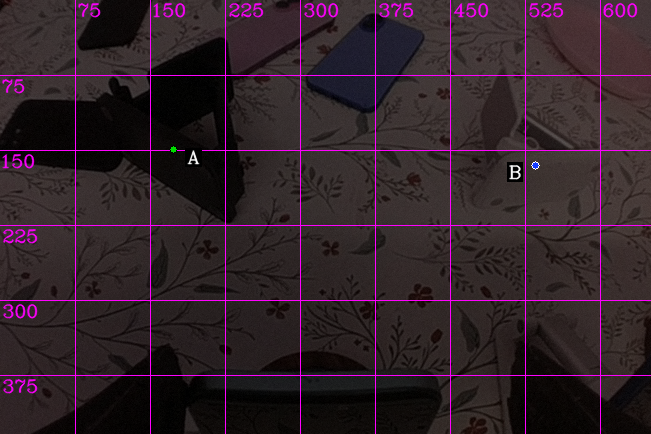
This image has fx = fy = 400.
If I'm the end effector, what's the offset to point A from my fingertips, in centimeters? Move the gripper 10.3 cm left, 0.5 cm up and 14.2 cm forward.
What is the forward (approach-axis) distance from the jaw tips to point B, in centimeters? 16.5 cm or so.
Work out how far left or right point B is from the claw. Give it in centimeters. It's 12.8 cm right.
